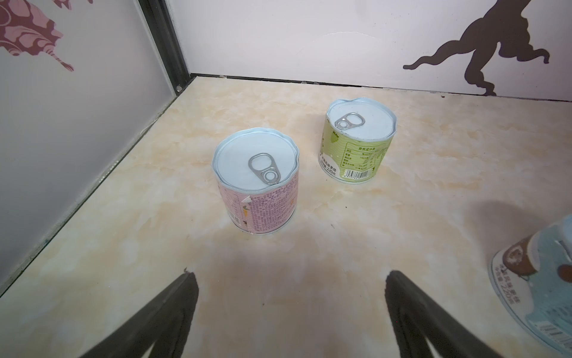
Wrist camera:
Input: How far into the scene is the surface at (90, 245), counting from the camera? Reply in plain English.
Output: Close to 0.18 m.
Input: In terms of depth, which comes first from the camera: the surface at (217, 16) or the surface at (480, 248)? Reply in plain English.
Output: That's the surface at (480, 248).
Input: For this photo, is the surface at (526, 82) or the surface at (292, 109) closer to the camera? Reply in plain English.
Output: That would be the surface at (292, 109).
